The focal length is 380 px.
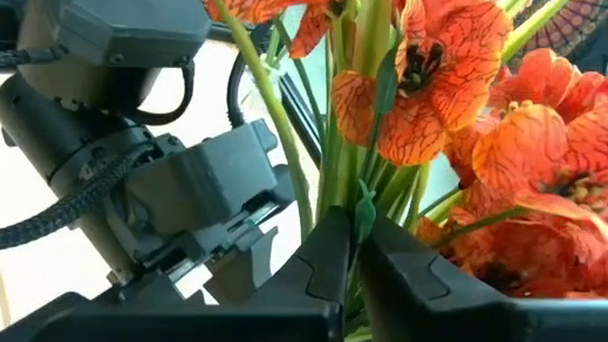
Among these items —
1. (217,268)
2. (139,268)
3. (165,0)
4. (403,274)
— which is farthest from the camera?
(217,268)

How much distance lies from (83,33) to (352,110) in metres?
0.10

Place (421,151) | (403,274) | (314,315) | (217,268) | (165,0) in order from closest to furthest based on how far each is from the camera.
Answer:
(314,315) → (403,274) → (421,151) → (165,0) → (217,268)

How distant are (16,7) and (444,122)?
203 millimetres

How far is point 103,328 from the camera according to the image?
3.5cm

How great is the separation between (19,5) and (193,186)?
0.13 m

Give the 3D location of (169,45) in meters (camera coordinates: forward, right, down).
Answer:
(0.154, -0.054, -0.051)

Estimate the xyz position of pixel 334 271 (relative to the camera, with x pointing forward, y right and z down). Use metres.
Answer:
(0.069, 0.006, 0.018)

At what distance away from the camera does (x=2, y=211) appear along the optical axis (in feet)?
0.96

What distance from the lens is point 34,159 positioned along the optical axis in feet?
0.64

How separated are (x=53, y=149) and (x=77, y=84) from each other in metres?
0.05

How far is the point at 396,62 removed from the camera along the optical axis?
8.4 centimetres

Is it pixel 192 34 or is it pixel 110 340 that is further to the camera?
pixel 192 34

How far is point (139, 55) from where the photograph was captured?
150mm

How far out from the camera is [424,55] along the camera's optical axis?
85 millimetres

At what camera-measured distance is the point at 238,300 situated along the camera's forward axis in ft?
0.73

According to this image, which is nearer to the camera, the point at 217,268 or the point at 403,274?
the point at 403,274

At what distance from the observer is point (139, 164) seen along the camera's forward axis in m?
0.18

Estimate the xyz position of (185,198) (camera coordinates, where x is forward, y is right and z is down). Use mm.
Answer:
(155, -47, 11)

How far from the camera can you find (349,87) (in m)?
0.09

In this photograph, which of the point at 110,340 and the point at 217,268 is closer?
the point at 110,340

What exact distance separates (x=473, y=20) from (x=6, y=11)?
203 millimetres

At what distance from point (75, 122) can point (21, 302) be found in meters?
0.16
